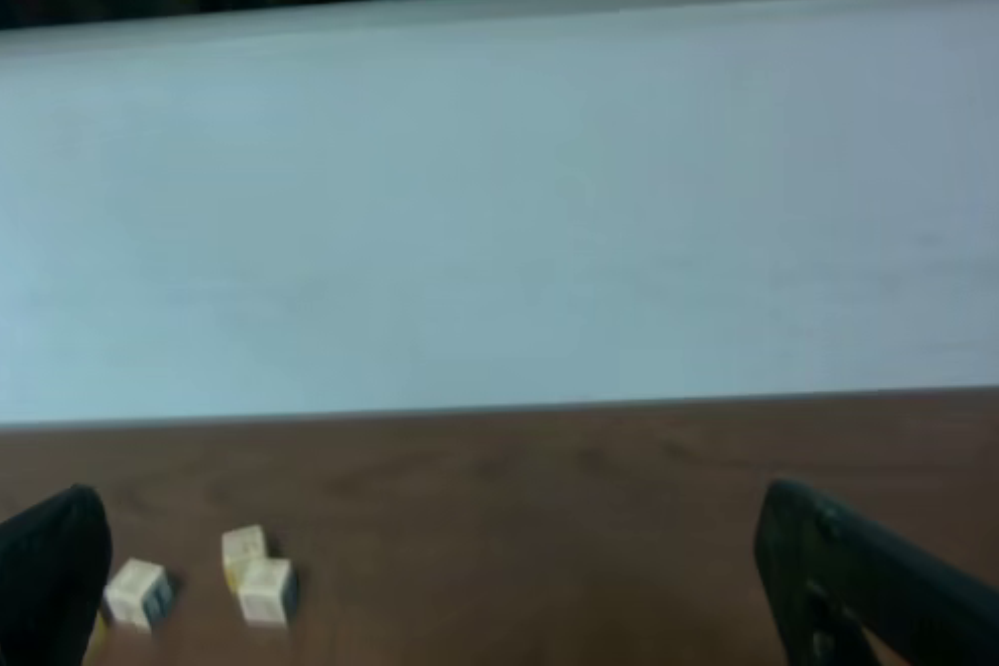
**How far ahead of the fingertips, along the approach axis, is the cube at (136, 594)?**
approx. 25.2 cm

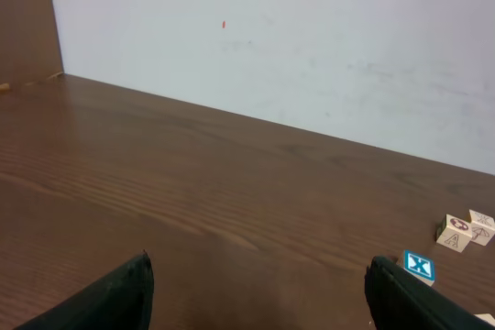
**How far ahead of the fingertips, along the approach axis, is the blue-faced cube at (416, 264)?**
approx. 15.5 cm

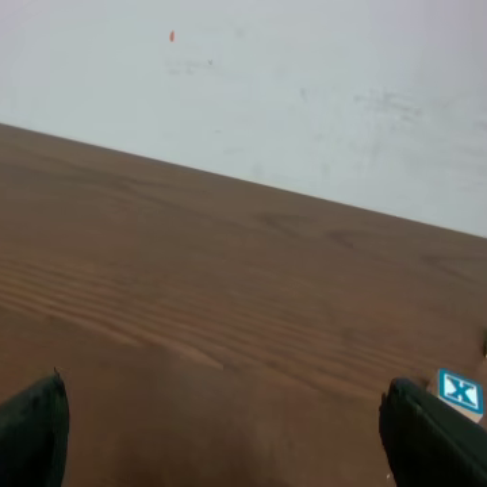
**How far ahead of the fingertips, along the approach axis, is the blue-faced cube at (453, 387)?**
approx. 15.7 cm

